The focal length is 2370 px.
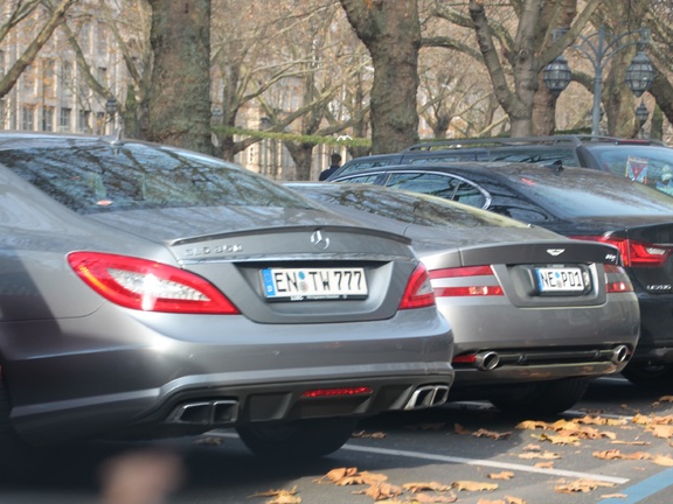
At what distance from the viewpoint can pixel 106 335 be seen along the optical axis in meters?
8.85

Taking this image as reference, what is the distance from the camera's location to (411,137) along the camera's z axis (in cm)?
3303

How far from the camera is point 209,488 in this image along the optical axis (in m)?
9.98

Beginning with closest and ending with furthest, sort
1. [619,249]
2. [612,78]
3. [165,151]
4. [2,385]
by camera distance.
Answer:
[2,385], [165,151], [619,249], [612,78]

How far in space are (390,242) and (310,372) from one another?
1105mm

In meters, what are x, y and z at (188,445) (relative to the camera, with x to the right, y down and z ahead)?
(-0.74, 0.97, 11.90)

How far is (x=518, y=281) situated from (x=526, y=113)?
3084 centimetres

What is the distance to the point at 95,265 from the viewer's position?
8957 mm

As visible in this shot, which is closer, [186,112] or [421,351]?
[421,351]

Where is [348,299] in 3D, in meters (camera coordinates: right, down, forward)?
(0.05, 0.19, 9.57)

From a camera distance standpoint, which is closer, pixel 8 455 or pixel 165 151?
pixel 8 455

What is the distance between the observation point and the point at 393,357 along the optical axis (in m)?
9.60

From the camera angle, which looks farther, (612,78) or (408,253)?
(612,78)

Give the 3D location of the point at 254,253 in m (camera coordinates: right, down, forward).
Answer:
(-0.32, 0.01, 9.13)

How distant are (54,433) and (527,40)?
33734 mm

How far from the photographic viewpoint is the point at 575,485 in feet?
33.0

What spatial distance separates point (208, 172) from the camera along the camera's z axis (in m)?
10.9

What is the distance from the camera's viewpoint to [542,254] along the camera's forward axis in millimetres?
12326

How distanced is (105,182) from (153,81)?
15.2 meters

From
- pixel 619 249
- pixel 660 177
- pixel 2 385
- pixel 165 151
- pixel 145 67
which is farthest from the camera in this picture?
pixel 145 67

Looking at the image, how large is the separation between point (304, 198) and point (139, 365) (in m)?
2.40

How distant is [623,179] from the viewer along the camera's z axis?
16.3 meters

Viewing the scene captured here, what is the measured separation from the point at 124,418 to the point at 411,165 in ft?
26.6
